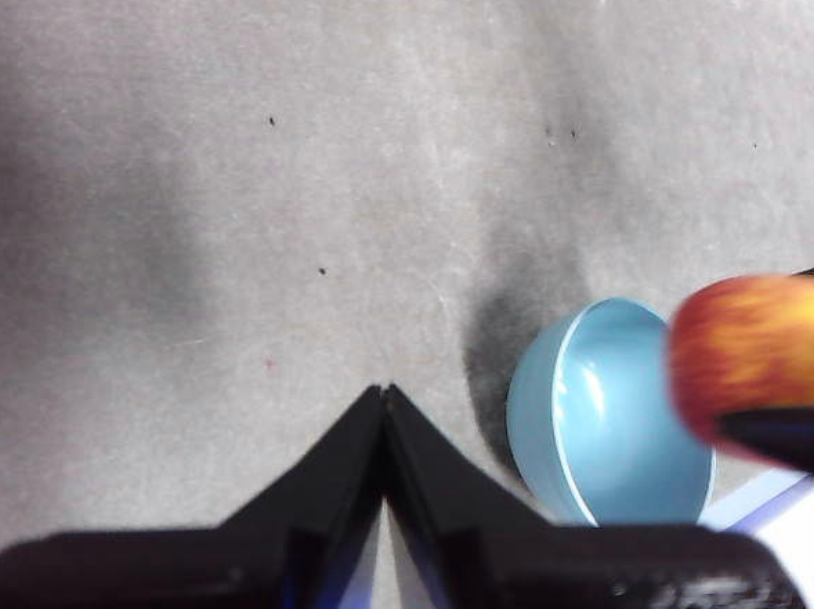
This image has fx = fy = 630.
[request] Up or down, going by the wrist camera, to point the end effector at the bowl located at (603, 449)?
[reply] To be aimed dead at the bowl, I should move in my camera view down.
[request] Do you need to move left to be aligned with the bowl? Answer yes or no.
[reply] no
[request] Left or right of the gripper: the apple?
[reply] The lateral correction needed for the apple is to the right.
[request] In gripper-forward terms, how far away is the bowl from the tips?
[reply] For the fingertips to be even with the bowl, the arm must advance 0.194 m.
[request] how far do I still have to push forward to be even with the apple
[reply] The approach-axis offset between the TCP and the apple is 0.079 m.
